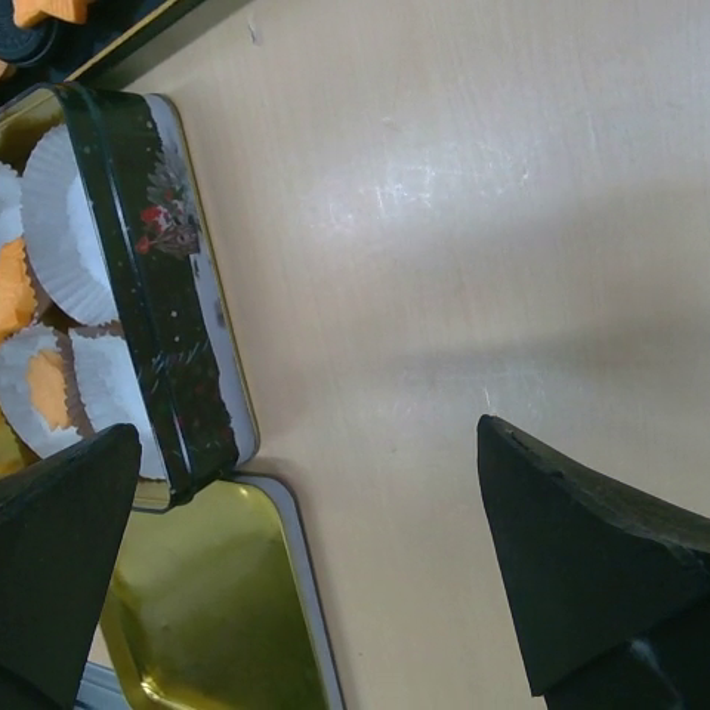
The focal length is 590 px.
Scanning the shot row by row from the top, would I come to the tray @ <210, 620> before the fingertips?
No.

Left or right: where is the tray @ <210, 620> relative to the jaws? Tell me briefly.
Going by the photo, left.

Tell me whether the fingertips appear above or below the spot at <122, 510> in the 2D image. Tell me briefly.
In the 2D image, the fingertips are above the spot at <122, 510>.

